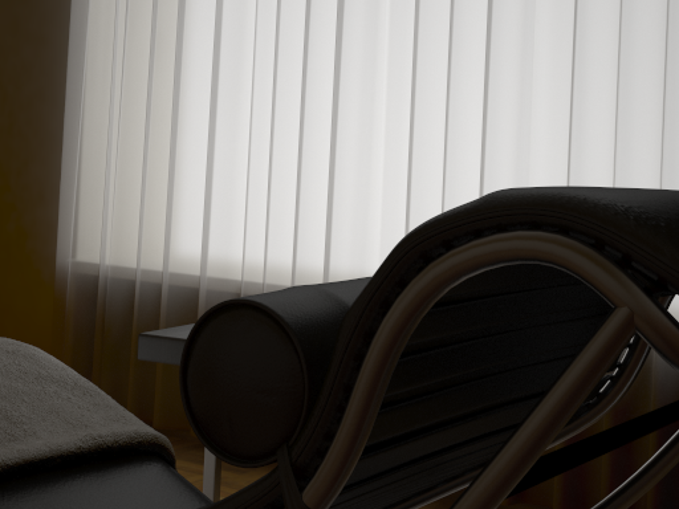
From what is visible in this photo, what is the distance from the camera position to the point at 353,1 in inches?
119

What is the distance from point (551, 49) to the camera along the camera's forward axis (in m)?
2.73

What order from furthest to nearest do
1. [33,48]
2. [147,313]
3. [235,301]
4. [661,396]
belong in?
[33,48] > [147,313] > [661,396] > [235,301]

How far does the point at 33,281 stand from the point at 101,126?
2.06 feet

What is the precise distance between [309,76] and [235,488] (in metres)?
1.07

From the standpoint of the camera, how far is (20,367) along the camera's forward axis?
1.77 meters

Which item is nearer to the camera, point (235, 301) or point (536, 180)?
point (235, 301)

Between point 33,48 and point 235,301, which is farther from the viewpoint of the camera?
point 33,48

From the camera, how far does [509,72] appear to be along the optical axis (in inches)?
109

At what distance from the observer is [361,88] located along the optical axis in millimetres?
3006

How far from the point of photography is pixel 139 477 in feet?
5.37

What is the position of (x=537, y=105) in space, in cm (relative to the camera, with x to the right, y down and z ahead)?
(47, -35, 276)

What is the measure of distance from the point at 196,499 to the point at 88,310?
6.83ft

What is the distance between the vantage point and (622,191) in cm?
82

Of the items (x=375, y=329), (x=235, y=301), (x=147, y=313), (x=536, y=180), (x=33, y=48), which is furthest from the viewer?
(x=33, y=48)

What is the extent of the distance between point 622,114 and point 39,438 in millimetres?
1543

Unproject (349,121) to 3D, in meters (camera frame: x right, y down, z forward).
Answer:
(0.03, -0.35, 3.03)

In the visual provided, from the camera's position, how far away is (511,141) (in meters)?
2.78

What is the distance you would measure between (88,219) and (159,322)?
0.44 meters

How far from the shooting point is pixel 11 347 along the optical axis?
6.01 feet

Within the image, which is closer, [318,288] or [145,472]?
[318,288]

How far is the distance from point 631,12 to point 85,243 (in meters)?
1.84

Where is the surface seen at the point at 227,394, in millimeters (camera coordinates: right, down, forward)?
(-86, 106, 914)
